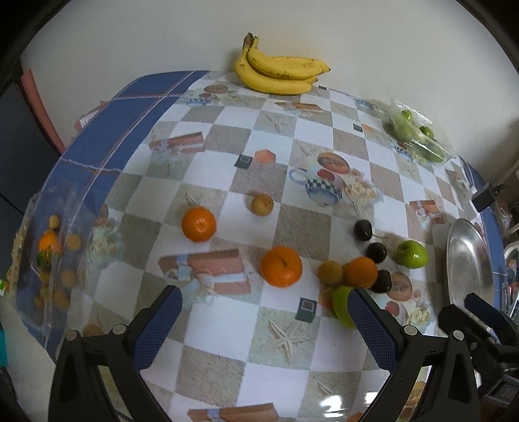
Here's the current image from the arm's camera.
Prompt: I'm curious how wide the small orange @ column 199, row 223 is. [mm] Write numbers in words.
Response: Thirty-six millimetres.

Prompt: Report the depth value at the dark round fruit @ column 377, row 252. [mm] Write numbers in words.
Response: Two hundred eight millimetres.

